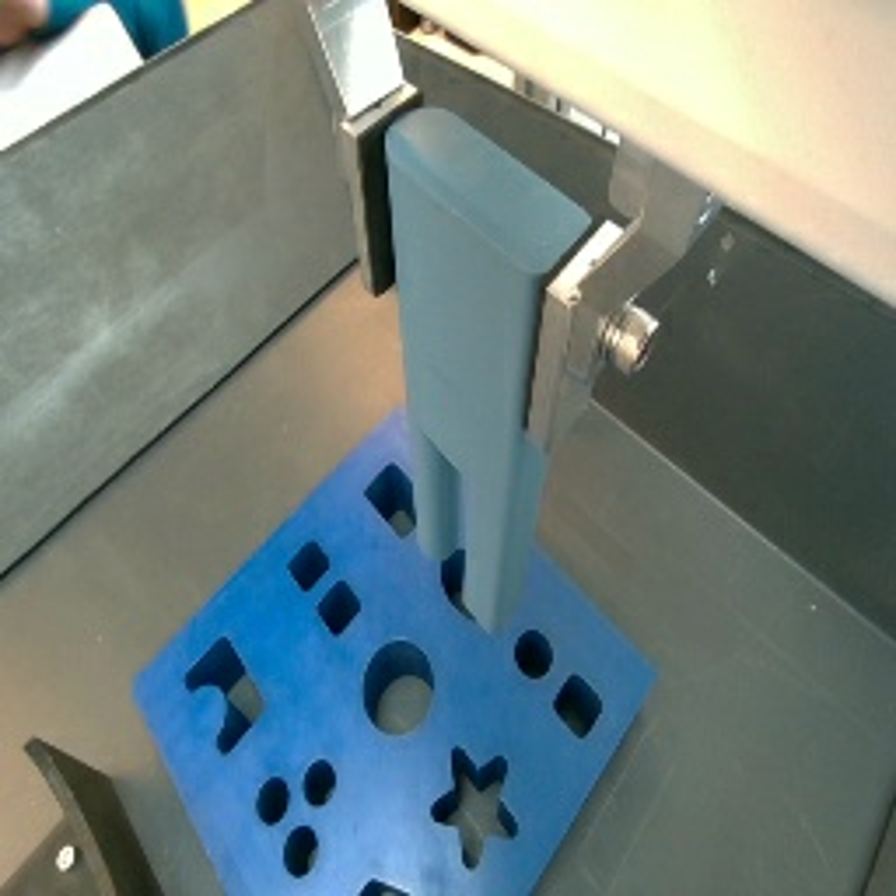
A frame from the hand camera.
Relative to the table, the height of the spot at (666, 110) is 33.3 centimeters.
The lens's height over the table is 37.3 centimeters.
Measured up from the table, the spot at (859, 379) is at 12.1 centimeters.
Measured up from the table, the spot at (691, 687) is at 0.0 centimeters.
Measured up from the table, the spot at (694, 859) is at 0.0 centimeters.
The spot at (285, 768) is 5.0 centimeters above the table.
